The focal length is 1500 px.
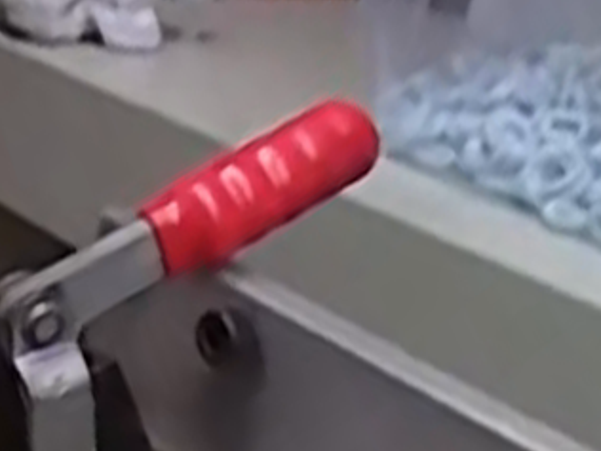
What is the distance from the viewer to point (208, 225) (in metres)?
0.313

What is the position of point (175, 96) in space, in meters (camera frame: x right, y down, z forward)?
(-0.052, -0.054, 0.623)

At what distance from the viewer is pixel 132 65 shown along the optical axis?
573mm

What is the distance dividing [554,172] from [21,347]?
0.646ft

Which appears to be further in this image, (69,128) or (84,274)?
(69,128)

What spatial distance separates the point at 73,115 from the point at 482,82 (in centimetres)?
18.1

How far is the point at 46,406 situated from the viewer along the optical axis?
0.297 m

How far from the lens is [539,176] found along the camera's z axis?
439 mm

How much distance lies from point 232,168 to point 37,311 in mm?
52

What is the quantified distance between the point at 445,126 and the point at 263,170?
17.3cm

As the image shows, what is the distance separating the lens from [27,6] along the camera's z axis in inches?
20.91

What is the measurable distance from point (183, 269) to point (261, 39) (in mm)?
333

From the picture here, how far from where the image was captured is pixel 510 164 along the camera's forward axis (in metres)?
0.442

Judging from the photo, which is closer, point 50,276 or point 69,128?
point 50,276

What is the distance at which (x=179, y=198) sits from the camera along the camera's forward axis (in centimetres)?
31.2

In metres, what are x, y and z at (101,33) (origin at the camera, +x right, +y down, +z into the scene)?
(-0.072, -0.070, 0.542)

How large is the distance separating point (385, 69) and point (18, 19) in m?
0.139

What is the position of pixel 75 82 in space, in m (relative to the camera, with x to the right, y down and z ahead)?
(-0.087, -0.055, 0.572)

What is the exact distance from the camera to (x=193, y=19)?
58.7 cm

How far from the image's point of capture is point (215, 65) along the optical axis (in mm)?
625

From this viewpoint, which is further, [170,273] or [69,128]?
[69,128]
